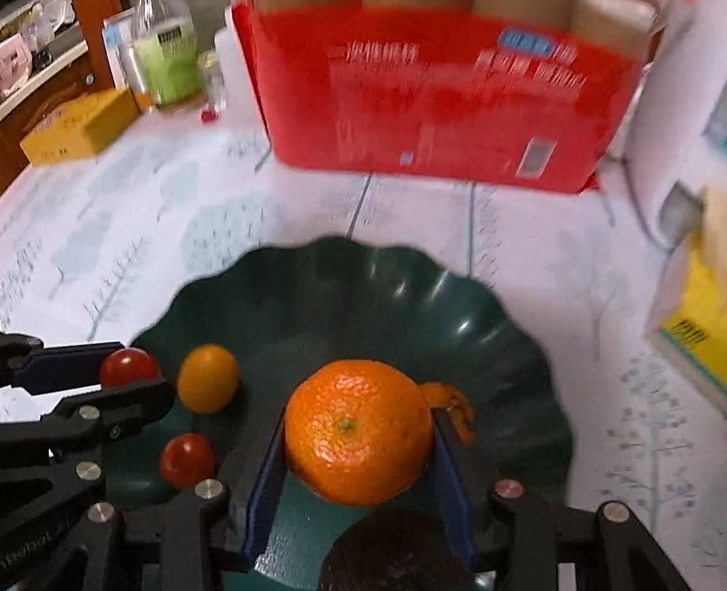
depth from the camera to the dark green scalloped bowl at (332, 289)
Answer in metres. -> Maybe 0.218 m.
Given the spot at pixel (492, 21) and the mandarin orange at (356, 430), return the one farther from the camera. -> Farther: the spot at pixel (492, 21)
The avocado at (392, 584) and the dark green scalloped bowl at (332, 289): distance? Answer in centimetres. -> Estimated: 15.9 cm.
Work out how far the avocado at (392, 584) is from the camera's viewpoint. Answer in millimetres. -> Approximately 96 mm.
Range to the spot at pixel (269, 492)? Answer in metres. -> I'd estimate 0.083 m.
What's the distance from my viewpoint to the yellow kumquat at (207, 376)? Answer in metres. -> That's 0.170 m.
